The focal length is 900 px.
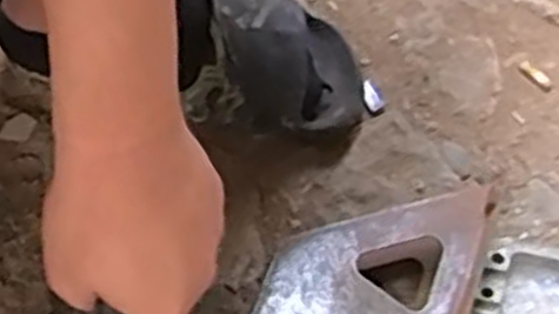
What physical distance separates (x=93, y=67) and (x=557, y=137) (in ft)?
1.61

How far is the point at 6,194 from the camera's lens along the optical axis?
0.68 metres

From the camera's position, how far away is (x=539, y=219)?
2.390 feet

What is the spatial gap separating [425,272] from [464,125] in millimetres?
141

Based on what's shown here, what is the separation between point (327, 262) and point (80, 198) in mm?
256

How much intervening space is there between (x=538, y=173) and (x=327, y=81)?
0.19m

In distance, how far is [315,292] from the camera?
0.61 m

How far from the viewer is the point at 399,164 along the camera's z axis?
73.1cm

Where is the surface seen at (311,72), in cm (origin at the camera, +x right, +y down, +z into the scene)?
(2.4, -6.6, 71.3)

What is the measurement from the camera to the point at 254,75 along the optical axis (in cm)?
68.1

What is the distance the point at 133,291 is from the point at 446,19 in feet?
1.53

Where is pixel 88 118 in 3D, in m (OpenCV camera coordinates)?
(-0.083, -0.017, 0.388)

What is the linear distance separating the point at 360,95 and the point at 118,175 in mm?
360

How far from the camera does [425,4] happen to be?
803mm

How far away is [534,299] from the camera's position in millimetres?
683

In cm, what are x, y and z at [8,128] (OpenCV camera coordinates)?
(-21.5, -2.3, 69.9)

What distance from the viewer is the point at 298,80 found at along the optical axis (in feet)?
2.31

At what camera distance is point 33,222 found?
0.68 metres
